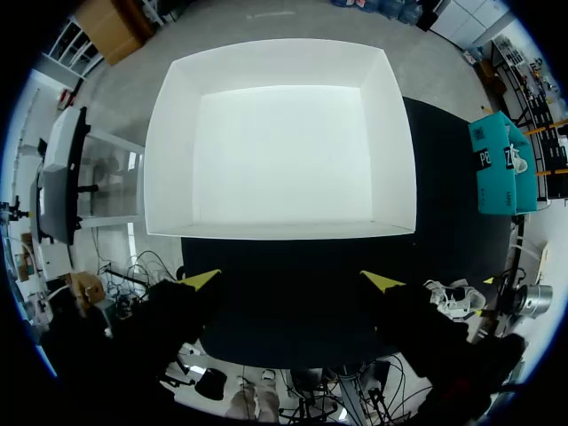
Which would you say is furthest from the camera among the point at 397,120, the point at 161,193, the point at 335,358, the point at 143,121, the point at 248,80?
the point at 143,121

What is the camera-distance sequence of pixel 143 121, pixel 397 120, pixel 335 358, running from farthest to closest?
pixel 143 121 > pixel 335 358 > pixel 397 120

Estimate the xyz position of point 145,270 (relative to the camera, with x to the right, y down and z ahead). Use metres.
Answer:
(-1.190, 0.510, 1.157)

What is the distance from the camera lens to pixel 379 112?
0.908ft

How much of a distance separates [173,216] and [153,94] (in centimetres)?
173.3

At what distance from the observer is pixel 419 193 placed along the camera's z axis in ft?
1.143

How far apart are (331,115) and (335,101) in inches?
1.55

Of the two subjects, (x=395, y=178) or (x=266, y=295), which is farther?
(x=266, y=295)

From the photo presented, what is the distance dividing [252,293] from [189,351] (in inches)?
61.04

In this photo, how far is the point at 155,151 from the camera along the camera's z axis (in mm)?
229

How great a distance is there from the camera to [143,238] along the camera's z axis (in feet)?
3.790

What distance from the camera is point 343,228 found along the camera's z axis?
27.5 centimetres

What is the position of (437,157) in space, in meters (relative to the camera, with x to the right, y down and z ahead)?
(0.374, -0.129, 0.346)

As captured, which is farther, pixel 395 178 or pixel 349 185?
pixel 349 185

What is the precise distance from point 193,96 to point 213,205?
24.6 cm

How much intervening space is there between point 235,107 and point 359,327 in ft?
1.872

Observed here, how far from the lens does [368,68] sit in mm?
266

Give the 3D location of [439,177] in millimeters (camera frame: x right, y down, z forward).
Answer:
(376, -77, 347)

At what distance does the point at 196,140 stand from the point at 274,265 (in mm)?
309

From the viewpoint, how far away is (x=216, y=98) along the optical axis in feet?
1.139

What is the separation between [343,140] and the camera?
0.345 m

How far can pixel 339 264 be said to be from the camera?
35.3 centimetres
